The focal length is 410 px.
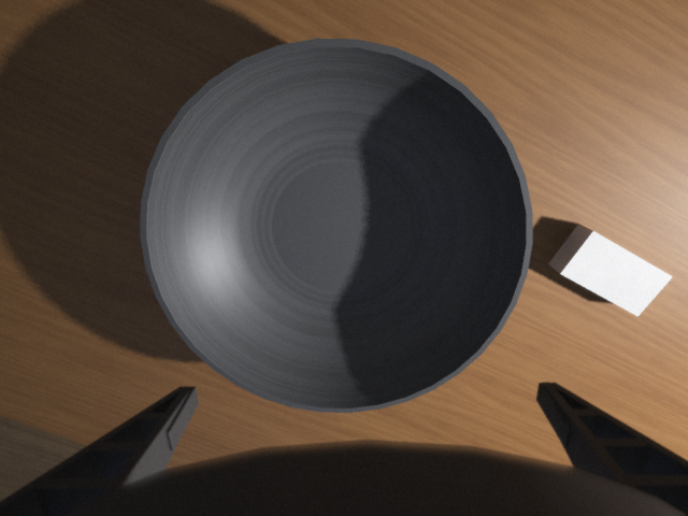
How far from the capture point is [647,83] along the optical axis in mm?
213

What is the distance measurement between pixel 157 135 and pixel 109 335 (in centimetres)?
13.8

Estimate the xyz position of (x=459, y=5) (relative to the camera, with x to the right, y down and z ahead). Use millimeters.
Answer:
(58, -126, 204)

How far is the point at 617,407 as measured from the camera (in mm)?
285

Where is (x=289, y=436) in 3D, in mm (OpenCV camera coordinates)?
(-40, 131, 301)

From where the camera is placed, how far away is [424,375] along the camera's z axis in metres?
0.231

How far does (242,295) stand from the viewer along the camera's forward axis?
244 millimetres

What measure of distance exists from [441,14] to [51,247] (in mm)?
260

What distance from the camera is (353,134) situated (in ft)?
0.721

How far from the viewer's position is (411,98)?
0.193 meters

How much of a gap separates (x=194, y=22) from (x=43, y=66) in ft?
0.277

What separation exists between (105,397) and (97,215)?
133 mm

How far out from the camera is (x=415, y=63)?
0.170m

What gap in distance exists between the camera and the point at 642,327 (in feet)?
0.862
